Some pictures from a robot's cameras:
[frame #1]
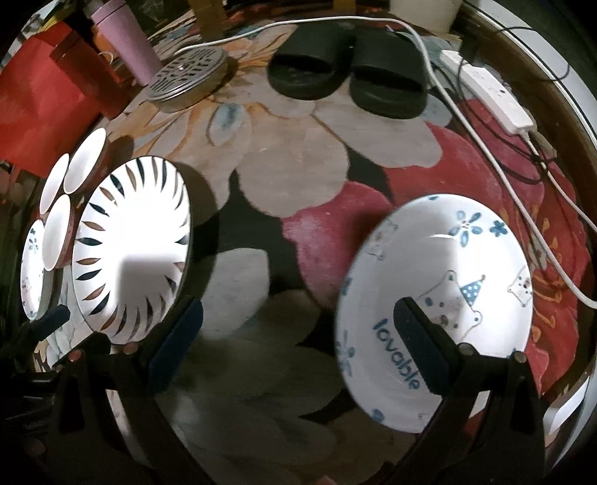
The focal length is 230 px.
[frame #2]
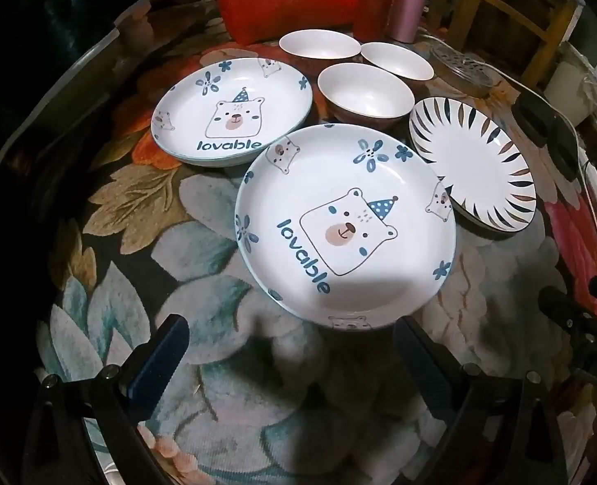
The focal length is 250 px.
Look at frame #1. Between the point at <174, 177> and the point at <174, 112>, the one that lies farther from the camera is the point at <174, 112>.
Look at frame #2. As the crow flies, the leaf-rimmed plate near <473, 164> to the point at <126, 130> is 48 cm.
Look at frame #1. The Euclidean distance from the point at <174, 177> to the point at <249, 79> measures 18 cm.
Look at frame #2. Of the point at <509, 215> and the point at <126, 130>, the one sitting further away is the point at <126, 130>.
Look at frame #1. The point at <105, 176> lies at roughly 23 cm from the camera.
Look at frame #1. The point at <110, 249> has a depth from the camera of 21 cm.
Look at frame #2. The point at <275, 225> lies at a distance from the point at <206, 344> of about 12 cm.
